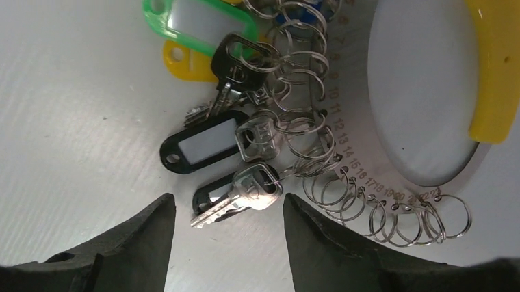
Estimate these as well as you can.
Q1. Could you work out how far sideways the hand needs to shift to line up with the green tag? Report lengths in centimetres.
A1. Left 1.4 cm.

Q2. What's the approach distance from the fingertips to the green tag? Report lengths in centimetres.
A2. 4.1 cm.

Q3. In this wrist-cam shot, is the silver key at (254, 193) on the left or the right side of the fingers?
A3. Right.

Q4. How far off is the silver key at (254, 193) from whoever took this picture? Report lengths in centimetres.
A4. 15.1 cm.

